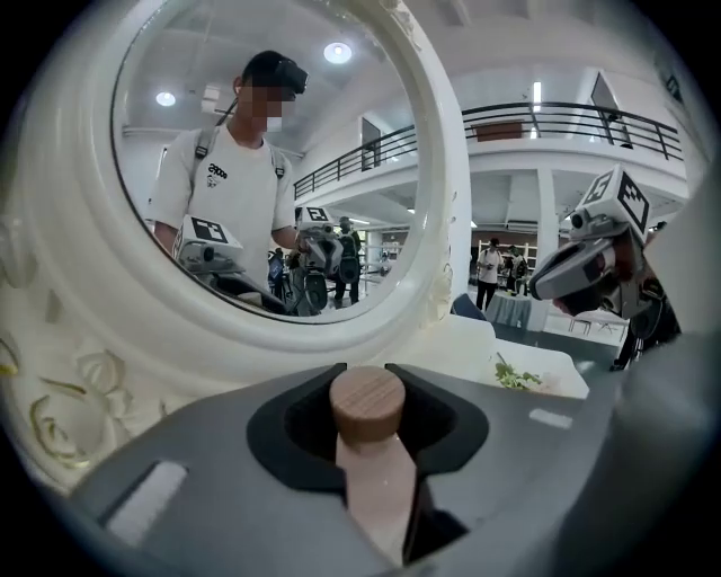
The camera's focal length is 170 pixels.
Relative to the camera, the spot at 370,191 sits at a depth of 3.367 metres.
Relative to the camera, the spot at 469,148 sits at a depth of 1.999 metres.
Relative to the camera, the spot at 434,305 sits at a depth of 0.351 metres.
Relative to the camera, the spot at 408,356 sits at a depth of 0.278 metres.
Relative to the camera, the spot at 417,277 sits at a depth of 0.273 metres.
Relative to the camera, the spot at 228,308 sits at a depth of 0.086 metres.
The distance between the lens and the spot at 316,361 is 0.119 metres.
